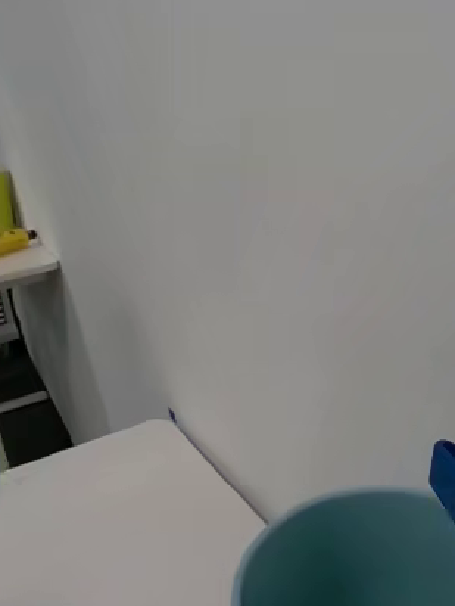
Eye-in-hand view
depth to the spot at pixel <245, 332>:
619 millimeters
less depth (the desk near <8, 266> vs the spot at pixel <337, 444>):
the spot at pixel <337, 444>
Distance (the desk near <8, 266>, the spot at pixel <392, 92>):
1398 millimeters
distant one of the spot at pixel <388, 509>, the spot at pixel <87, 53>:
the spot at pixel <87, 53>
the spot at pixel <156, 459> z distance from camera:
810 millimeters
